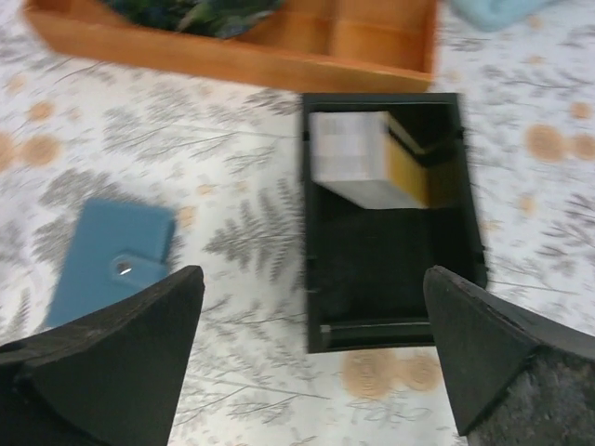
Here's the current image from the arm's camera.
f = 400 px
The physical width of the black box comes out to 114 millimeters.
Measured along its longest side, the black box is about 179 millimeters.
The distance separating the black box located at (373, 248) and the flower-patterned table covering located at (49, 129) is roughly 301 millimeters.
